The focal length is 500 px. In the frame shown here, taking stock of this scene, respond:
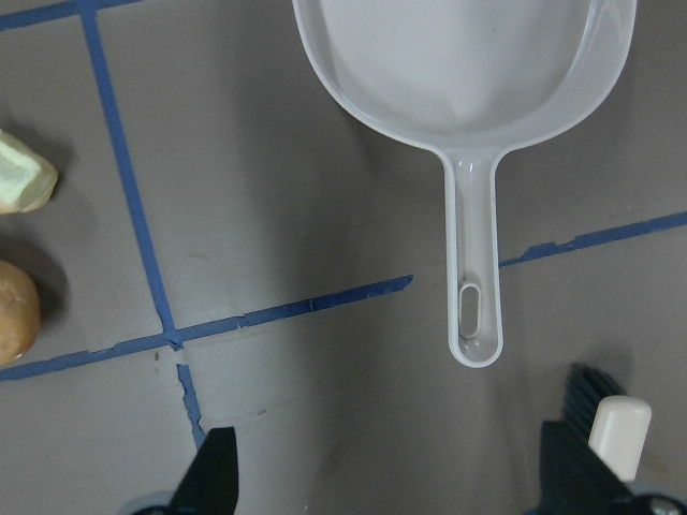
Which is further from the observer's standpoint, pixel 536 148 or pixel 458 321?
pixel 536 148

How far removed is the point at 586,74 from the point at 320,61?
0.604 ft

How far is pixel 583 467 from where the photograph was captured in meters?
0.120

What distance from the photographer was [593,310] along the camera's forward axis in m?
0.389

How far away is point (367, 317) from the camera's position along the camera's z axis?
0.380 metres

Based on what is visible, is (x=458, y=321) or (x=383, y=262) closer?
(x=458, y=321)

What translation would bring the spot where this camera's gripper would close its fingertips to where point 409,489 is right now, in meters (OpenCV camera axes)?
(0.038, 0.128, 0.240)

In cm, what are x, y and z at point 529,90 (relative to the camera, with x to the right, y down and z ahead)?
(13.4, -12.3, 36.3)

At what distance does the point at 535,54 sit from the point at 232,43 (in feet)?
0.710

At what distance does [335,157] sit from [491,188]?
11.8 cm

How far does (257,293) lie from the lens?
0.373m

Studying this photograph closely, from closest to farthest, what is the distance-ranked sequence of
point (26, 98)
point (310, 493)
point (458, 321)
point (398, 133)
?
point (458, 321), point (398, 133), point (26, 98), point (310, 493)

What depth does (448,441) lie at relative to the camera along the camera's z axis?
397mm

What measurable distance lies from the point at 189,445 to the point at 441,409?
199mm

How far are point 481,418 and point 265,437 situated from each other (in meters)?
0.171

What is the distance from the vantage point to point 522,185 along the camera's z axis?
0.373 meters

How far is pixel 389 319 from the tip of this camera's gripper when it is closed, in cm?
22.2

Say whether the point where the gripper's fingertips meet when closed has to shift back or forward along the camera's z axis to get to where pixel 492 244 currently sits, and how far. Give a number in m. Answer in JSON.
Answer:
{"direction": "forward", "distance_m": 0.139}

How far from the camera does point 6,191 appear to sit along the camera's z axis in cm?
31.1

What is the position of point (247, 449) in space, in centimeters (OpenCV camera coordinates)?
(-7.7, 14.8, 38.9)

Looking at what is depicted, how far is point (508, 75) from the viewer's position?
361 millimetres

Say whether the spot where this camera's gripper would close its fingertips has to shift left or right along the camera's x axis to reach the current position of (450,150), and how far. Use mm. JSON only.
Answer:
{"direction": "right", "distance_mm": 52}

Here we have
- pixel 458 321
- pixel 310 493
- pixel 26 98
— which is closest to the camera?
pixel 458 321

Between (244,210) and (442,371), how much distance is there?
0.643ft

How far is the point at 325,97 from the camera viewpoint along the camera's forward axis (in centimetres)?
35.7

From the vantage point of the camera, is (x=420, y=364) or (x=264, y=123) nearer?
(x=264, y=123)

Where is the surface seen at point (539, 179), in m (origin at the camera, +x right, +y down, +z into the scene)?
(0.145, -0.060, 0.373)
